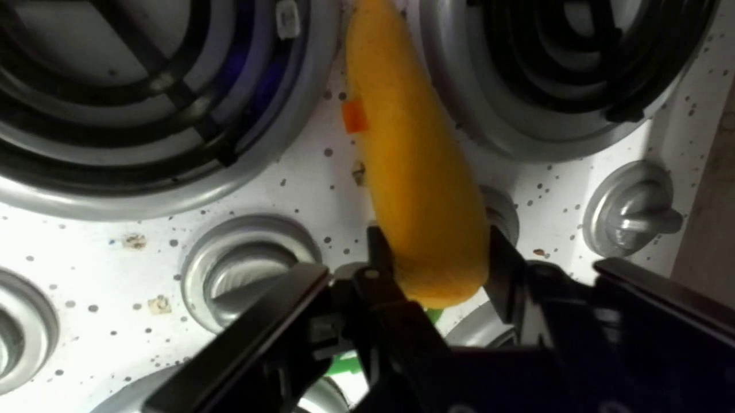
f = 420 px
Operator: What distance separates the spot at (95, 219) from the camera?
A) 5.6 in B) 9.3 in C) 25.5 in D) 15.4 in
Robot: A
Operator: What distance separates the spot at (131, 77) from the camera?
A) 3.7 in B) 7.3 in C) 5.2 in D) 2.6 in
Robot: C
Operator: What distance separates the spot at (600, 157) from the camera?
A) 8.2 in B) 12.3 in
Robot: A
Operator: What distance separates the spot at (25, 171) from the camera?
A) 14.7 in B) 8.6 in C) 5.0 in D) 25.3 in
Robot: C
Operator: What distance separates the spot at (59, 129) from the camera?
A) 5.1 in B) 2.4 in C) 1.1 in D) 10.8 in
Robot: A
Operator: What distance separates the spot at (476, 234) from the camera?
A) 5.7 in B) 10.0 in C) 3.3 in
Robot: A
